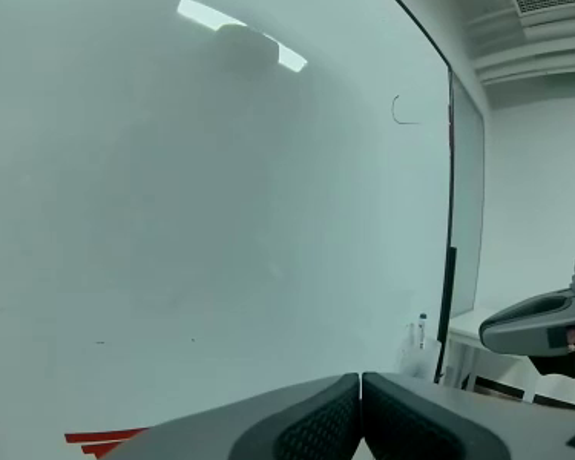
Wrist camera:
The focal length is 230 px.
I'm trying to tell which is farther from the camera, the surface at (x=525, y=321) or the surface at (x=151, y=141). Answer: the surface at (x=151, y=141)
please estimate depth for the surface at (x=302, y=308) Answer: 27.3 cm
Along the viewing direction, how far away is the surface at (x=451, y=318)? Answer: 109.6 cm
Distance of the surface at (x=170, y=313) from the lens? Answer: 20.4 cm
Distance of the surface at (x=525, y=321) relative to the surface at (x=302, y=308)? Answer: 23.7 cm
